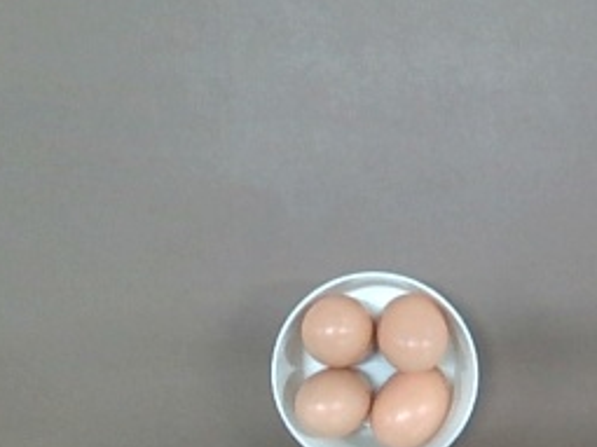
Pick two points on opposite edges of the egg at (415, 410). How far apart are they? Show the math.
True span ≈ 4.5 cm
Opposite edges: (371, 410), (448, 410)
Span in pixels = 448 − 371 = 77 px
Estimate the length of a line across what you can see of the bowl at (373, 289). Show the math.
True span ≈ 12.1 cm
Opposite edges: (272, 374), (478, 374)
Span in pixels = 478 − 272 = 206 px
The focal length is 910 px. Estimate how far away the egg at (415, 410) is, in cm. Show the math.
Distance from the camera = focal length × true span ÷ span in pixels = 910 × 4.5 ÷ 77 = 53.2 cm
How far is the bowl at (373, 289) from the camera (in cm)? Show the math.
Distance from the camera = focal length × true span ÷ span in pixels = 910 × 12.1 ÷ 206 = 53.5 cm
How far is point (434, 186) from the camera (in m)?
0.557
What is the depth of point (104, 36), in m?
0.548
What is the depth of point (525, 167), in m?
0.555
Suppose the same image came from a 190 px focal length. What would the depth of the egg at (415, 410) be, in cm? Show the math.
Distance from the camera = focal length × true span ÷ span in pixels = 190 × 4.5 ÷ 77 = 11.1 cm
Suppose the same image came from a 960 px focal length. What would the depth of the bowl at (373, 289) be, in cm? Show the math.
Distance from the camera = focal length × true span ÷ span in pixels = 960 × 12.1 ÷ 206 = 56.4 cm
